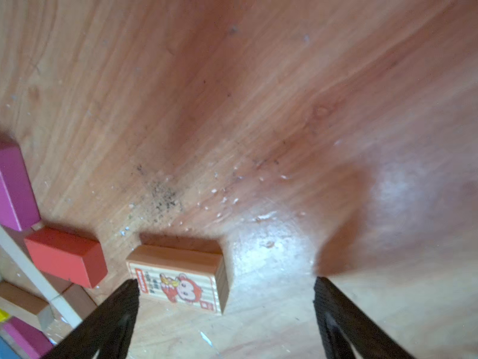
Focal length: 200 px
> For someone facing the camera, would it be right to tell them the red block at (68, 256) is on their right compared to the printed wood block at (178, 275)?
yes
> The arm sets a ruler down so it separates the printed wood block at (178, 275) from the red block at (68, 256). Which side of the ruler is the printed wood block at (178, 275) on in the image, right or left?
right
